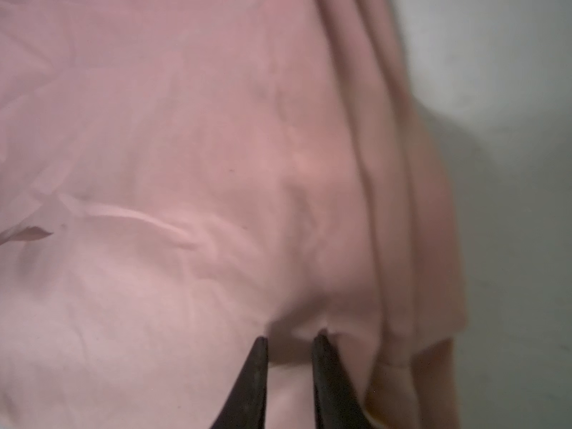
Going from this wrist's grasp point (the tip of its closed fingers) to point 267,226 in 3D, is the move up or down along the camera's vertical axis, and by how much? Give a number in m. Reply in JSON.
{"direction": "up", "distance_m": 0.045}

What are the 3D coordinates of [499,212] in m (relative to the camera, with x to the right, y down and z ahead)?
(0.065, -0.001, 0.072)

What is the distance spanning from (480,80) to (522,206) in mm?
37

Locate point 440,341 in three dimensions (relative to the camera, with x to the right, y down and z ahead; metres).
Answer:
(0.051, 0.039, 0.079)

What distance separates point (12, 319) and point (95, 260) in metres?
0.07

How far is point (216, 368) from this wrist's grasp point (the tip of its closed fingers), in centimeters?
3.6

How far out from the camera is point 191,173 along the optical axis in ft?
0.34

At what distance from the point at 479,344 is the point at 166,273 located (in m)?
0.12

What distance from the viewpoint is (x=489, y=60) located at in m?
0.07

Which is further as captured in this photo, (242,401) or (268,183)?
(268,183)

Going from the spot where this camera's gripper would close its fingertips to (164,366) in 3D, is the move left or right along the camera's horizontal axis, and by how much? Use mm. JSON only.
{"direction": "left", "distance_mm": 56}

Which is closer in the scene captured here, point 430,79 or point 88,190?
point 430,79

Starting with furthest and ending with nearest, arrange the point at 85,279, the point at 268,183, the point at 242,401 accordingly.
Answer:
the point at 85,279 > the point at 268,183 > the point at 242,401

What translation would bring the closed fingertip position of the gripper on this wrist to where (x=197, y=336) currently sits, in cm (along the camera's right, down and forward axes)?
(-4.0, 0.2, 1.3)

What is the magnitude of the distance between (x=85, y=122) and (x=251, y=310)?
0.467 ft

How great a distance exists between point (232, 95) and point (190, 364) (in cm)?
11.1

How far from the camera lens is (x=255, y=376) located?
73 mm

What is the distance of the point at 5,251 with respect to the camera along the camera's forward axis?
15.9 cm

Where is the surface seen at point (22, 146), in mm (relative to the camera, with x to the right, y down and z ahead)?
(-188, -46, 175)

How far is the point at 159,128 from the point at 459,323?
0.14 metres

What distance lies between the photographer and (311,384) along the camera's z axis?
3.67 inches

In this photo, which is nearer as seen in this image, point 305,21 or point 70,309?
point 305,21

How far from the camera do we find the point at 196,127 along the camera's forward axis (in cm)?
10.4

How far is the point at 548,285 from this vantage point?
6.8 centimetres

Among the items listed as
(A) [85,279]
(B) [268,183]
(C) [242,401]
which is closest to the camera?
(C) [242,401]

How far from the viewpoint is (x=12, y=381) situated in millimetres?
143

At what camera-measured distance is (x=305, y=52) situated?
83 mm
